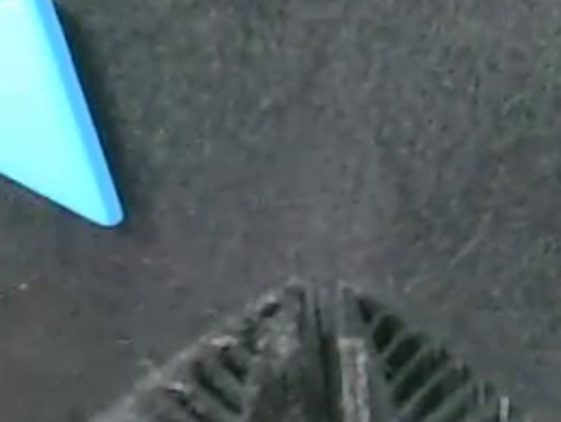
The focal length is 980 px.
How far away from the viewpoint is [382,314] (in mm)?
121

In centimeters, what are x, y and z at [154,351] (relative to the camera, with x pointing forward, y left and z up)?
(15.1, 1.8, -2.1)

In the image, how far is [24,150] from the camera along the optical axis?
142mm

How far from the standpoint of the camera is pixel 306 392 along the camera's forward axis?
12.4 cm

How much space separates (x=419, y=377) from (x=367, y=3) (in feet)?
0.186

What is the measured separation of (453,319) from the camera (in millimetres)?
144

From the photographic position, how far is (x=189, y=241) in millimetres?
148

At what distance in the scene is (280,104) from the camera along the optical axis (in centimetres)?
14.4

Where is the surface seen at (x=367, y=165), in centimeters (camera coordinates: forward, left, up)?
(14.3, -1.3, 0.7)

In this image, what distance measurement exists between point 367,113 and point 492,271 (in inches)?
1.17

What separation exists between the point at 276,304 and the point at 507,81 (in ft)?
0.155

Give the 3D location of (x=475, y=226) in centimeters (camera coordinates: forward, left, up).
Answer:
(14.2, -2.8, -0.2)

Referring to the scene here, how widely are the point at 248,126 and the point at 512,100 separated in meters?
0.039

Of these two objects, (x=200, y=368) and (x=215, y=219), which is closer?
(x=200, y=368)

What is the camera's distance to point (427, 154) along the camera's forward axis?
0.142 m

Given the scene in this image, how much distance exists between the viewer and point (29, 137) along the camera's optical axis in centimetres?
14.2

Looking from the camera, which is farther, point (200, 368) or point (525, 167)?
point (525, 167)

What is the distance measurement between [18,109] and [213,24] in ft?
0.096

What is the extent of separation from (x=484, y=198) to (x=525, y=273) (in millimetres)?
13

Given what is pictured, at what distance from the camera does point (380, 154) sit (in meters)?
0.143
